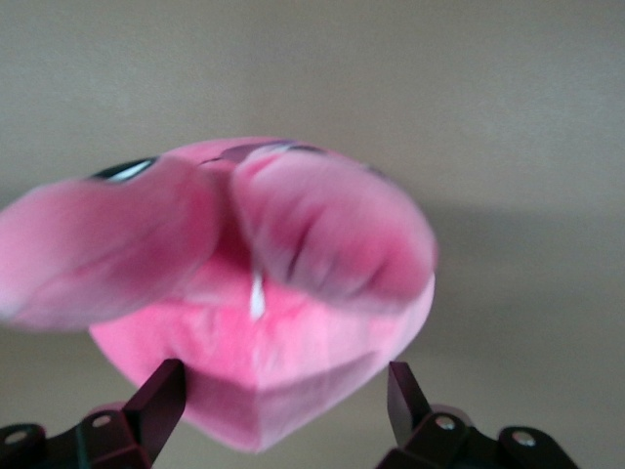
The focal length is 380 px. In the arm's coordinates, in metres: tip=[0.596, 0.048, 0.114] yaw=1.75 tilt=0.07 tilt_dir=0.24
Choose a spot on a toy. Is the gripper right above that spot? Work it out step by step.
Toy: at (264, 261)
Spot straight below the gripper: (290, 373)
Error right in the picture ≈ -0.003 m
Error up in the picture ≈ 0.062 m
Picture right, in the arm's axes = (cos(yaw), sin(yaw)) = (cos(1.75), sin(1.75)) = (-0.178, 0.984)
Picture up, in the arm's axes = (-sin(yaw), cos(yaw)) = (-0.984, -0.178)
Move = error right × picture right + error up × picture up = -0.003 × (-0.178, 0.984) + 0.062 × (-0.984, -0.178) = (-0.060, -0.014) m
Target = tip + move = (0.596, 0.048) + (-0.060, -0.014) = (0.536, 0.034) m
Distance to move = √((-0.060)² + (-0.014)²) = 0.062 m
Lined up (within 0.02 m)? 0.062 ≥ 0.02, so no
